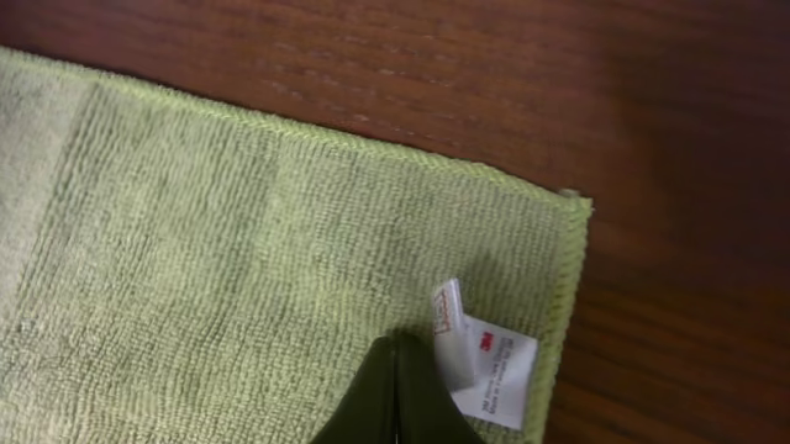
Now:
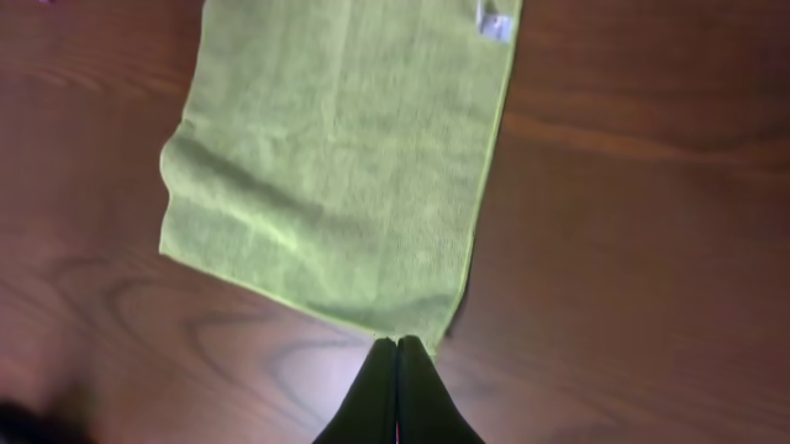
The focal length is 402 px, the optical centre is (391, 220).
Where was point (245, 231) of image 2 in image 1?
out of view
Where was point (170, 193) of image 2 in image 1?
out of view
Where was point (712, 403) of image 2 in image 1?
out of view
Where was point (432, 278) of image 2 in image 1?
out of view
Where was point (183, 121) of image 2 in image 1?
out of view
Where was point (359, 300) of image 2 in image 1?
out of view
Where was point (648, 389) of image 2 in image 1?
out of view
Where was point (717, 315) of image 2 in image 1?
out of view
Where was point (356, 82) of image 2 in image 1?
[42, 411]
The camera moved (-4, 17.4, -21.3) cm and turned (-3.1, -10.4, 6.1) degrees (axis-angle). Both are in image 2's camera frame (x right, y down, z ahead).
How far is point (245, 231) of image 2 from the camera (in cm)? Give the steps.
In image 1: out of view, so can't triangulate
Depth ≈ 37.0 cm
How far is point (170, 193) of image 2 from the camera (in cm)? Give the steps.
In image 1: out of view, so can't triangulate
Depth ≈ 40.0 cm
